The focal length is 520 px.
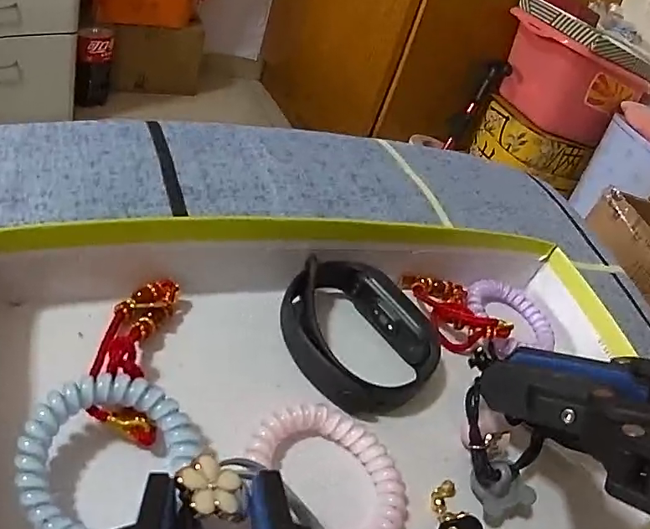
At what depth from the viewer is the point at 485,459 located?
0.548ft

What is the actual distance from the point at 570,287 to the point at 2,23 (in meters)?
1.20

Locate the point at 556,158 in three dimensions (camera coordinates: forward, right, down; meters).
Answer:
(1.024, 0.506, -0.241)

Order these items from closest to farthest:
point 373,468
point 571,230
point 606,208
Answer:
point 373,468, point 571,230, point 606,208

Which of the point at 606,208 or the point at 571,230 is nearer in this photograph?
the point at 571,230

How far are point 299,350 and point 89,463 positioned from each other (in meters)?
0.08

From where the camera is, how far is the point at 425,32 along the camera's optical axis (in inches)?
37.90

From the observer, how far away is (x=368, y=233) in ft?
0.70

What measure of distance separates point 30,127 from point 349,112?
99.9cm

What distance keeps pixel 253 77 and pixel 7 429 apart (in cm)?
177.5

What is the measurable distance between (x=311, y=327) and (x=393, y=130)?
3.287 ft

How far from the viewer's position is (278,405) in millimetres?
166

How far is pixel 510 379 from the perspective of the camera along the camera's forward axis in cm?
17.1

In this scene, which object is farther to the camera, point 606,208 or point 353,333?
point 606,208

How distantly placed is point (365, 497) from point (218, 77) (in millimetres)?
1727

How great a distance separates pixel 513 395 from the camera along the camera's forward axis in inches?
6.63

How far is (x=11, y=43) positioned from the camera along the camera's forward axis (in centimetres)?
95.3

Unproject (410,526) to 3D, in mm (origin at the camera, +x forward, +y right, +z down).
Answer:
(148, 31, 81)

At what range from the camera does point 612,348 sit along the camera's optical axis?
23.2cm

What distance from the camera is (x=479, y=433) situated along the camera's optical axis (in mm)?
174

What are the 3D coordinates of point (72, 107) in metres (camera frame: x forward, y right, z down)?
(1.151, -0.609, -0.421)

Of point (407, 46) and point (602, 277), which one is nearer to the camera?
point (602, 277)

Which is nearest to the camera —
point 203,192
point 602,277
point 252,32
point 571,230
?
point 203,192
